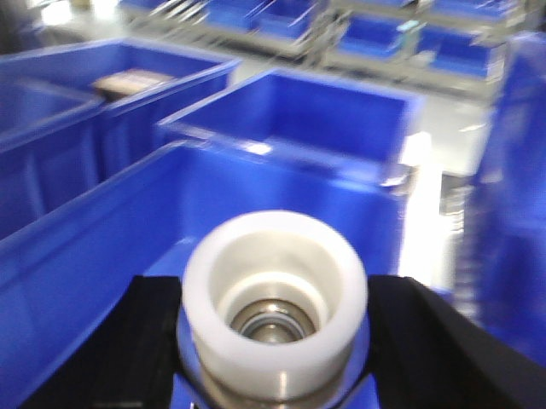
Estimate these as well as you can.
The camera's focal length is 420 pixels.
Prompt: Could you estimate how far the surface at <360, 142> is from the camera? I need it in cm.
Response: 99 cm.

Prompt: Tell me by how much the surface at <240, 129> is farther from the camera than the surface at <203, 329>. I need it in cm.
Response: 77 cm.

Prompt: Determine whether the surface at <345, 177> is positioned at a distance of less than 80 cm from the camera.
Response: Yes.

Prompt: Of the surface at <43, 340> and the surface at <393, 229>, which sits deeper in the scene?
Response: The surface at <393, 229>.

